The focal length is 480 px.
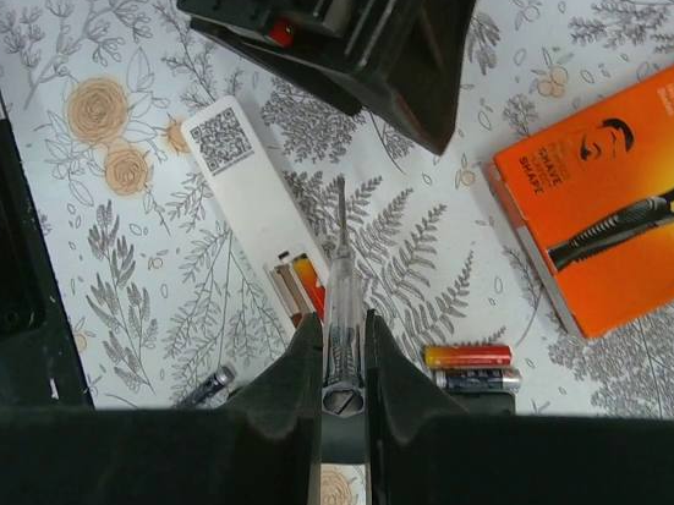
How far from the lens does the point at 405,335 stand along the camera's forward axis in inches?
9.99

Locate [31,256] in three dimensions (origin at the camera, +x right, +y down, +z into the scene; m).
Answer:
(-0.181, 0.002, 0.288)

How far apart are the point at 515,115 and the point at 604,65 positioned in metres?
0.052

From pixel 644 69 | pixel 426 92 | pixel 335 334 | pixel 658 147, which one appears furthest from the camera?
pixel 644 69

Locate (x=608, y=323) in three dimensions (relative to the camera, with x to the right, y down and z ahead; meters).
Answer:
(0.126, 0.033, 0.217)

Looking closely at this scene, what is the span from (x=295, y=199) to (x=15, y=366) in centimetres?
19.8

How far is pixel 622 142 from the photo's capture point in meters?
0.221

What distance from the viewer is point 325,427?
24.5 centimetres

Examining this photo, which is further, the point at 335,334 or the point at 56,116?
the point at 56,116

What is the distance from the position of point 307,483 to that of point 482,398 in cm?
18.2

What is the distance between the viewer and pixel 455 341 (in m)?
0.250

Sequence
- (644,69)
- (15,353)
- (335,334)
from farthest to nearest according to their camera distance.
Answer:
(15,353), (644,69), (335,334)

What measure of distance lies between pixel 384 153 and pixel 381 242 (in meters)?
0.048

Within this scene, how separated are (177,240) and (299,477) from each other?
0.230 metres

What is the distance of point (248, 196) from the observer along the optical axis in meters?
0.251

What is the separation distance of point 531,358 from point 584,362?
26 millimetres

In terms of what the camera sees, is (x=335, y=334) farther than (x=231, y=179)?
No

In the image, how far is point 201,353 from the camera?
269 millimetres

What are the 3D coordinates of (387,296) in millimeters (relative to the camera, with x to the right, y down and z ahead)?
(27, 24, 256)

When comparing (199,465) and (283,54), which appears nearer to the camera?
(199,465)

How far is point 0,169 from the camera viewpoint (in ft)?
0.962

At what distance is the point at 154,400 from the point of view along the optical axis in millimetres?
272

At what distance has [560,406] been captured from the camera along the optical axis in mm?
240
